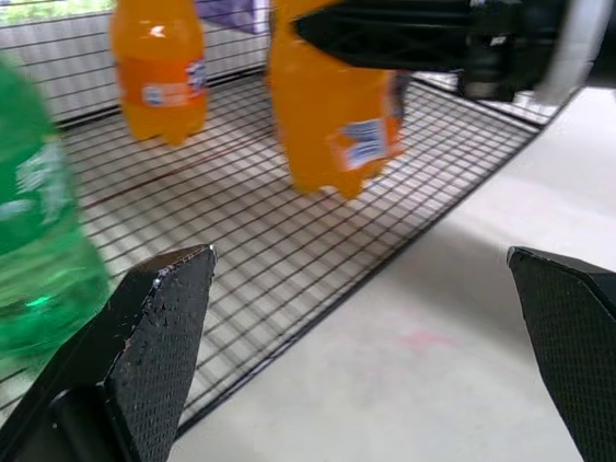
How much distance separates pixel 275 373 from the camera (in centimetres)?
19.0

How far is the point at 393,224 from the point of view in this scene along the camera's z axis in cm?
27.0

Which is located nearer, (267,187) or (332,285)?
(332,285)

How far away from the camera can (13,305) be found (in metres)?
0.164

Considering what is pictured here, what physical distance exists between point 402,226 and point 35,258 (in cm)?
19.3

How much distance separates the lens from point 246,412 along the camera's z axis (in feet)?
0.577

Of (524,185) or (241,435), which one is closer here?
(241,435)

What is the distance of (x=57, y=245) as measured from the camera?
0.542 ft

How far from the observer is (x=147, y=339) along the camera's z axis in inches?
2.67

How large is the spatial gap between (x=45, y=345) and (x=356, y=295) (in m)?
0.142

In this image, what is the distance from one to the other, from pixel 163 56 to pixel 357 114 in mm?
148

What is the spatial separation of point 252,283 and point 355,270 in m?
0.056

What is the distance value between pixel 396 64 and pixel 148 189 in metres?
0.187

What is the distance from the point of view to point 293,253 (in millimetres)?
248

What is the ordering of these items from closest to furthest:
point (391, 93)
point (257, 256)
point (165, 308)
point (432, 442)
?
point (165, 308)
point (432, 442)
point (391, 93)
point (257, 256)

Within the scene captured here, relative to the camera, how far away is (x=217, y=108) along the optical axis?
376mm

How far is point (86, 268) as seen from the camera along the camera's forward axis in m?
0.183

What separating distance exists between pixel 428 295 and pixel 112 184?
214mm

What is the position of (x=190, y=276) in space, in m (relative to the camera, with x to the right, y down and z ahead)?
(-0.023, 0.009, 0.087)

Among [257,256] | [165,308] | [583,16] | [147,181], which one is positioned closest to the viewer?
[165,308]

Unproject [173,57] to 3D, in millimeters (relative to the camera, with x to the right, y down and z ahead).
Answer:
(-87, -113, 280)

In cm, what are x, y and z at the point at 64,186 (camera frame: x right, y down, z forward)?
(-8.7, -1.6, 15.7)
